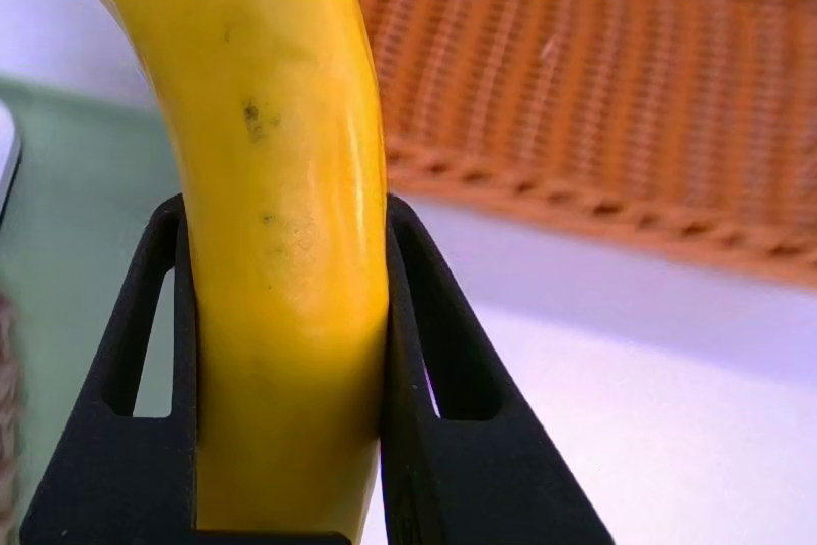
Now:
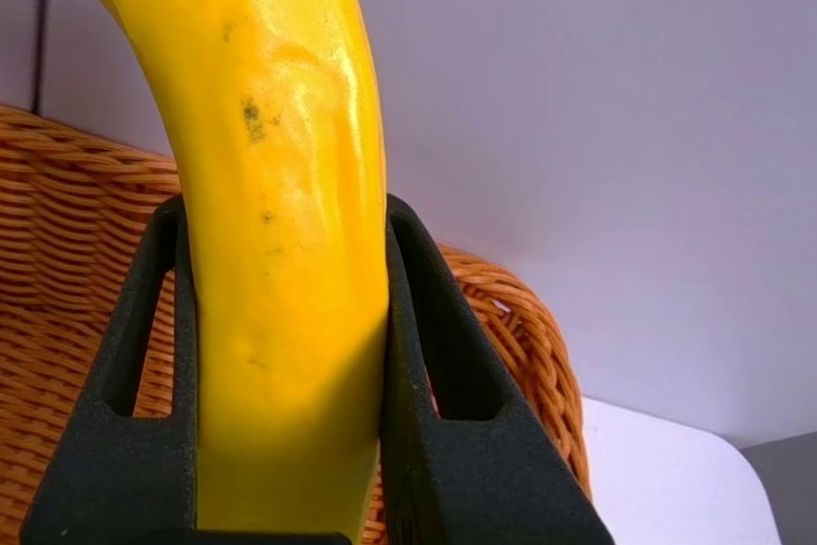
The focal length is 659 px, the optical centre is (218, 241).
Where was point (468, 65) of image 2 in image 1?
out of view
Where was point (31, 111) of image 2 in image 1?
out of view
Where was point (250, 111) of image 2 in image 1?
moved
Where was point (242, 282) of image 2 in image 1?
moved
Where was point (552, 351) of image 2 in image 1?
out of view
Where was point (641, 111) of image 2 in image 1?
out of view
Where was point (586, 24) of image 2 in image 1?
out of view
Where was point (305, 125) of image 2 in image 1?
moved
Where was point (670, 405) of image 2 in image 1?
out of view
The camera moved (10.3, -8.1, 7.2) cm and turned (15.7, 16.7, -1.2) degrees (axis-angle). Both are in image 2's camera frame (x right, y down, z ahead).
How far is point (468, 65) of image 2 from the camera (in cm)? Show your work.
Same point in image 1: out of view, so can't triangulate
Estimated depth ≈ 18.4 cm
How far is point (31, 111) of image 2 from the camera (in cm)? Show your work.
Same point in image 1: out of view, so can't triangulate
Estimated depth ≈ 22.9 cm
